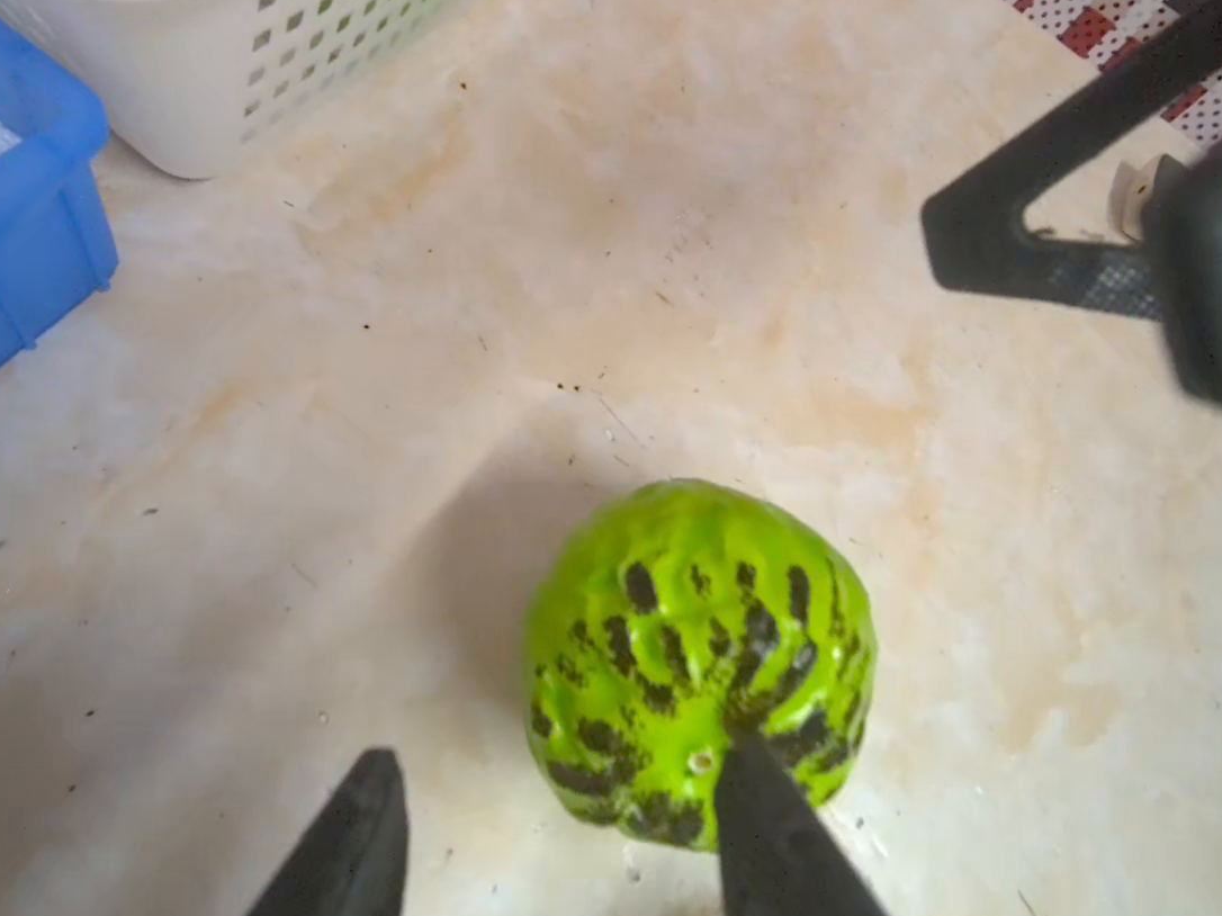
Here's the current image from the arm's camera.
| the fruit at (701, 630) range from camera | 14 cm |
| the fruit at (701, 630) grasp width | 7 cm |
